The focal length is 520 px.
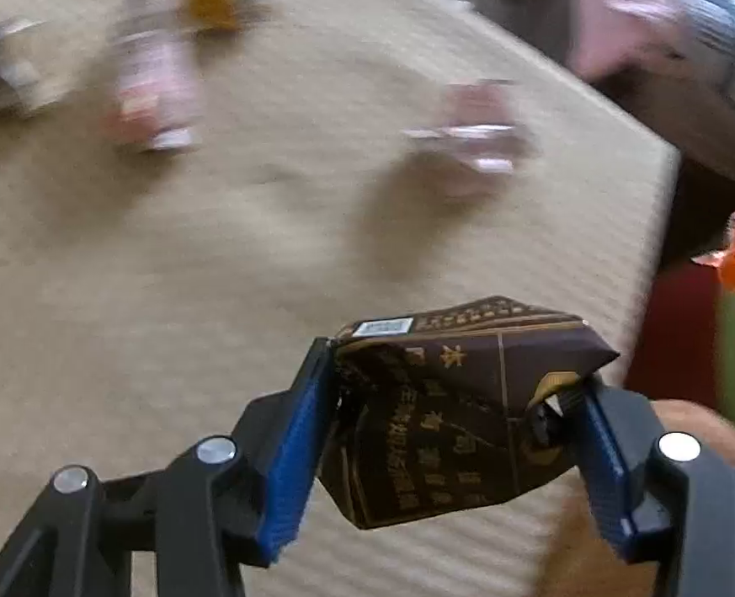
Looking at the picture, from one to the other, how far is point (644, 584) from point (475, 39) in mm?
332

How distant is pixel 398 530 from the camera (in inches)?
7.93

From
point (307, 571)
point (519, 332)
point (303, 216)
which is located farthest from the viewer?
point (303, 216)

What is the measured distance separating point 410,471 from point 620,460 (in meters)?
0.044

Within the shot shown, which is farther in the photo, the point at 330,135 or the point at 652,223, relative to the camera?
the point at 652,223

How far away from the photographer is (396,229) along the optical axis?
250 mm

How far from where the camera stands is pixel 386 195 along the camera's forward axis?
0.838 ft

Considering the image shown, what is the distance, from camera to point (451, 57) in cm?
30.2

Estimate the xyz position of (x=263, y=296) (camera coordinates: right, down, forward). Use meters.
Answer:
(-0.046, 0.000, 0.225)

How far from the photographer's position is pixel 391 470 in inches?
4.15

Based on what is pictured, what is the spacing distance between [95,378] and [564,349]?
185mm

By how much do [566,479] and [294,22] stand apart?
0.973 feet

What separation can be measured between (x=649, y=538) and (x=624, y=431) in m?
0.023

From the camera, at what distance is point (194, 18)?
254 millimetres

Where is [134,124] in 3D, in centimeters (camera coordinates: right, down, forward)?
(-11.0, -7.5, 21.2)

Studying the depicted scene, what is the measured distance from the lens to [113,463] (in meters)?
0.187

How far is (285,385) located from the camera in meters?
0.214

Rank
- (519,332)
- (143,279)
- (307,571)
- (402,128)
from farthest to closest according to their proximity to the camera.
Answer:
1. (402,128)
2. (143,279)
3. (307,571)
4. (519,332)

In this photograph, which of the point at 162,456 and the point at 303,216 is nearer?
the point at 162,456

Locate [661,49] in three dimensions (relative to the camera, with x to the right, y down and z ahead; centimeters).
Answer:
(25.9, -21.9, 36.8)

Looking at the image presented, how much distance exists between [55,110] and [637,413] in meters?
0.289

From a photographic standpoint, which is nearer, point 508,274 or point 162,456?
point 162,456

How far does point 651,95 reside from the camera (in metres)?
0.443
